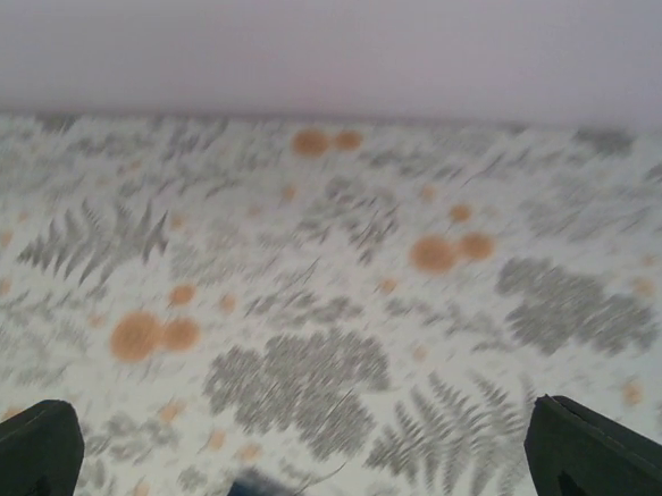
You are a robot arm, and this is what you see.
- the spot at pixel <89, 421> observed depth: 39.0 cm.
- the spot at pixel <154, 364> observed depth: 41.2 cm.
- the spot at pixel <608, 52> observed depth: 44.5 cm.
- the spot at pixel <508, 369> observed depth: 40.3 cm.
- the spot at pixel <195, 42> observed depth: 47.2 cm.
